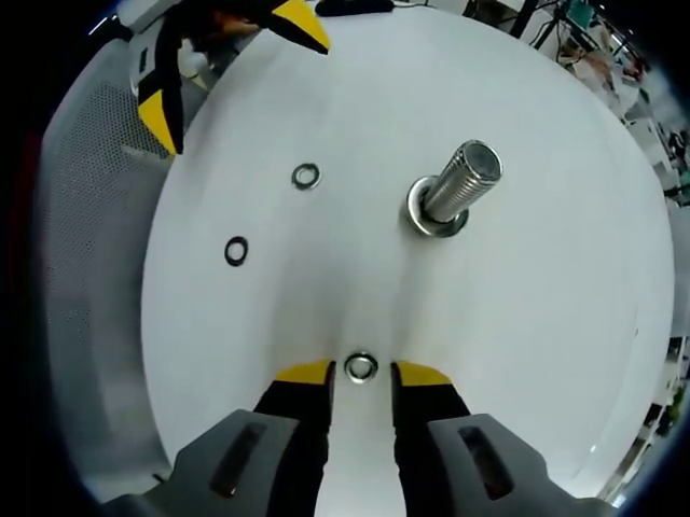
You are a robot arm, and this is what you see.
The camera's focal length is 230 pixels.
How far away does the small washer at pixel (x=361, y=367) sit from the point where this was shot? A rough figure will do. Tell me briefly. Roughly 13 cm.
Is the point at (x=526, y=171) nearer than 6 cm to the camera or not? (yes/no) no
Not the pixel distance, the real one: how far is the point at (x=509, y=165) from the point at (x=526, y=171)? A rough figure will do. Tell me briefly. 2 cm or so.
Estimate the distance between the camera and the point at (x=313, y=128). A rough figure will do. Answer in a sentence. It's roughly 14 cm from the lens.
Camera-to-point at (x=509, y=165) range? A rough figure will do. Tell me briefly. 14 cm from the camera.
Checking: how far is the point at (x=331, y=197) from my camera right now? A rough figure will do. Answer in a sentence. The depth is 14 cm.
